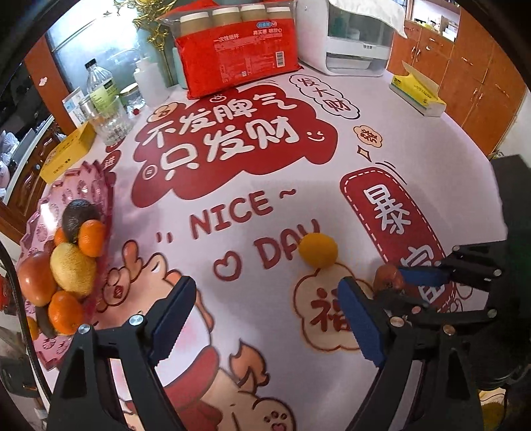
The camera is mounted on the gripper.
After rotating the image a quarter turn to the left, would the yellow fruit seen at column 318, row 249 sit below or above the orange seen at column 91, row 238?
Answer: above
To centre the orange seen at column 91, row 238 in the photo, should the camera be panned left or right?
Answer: left
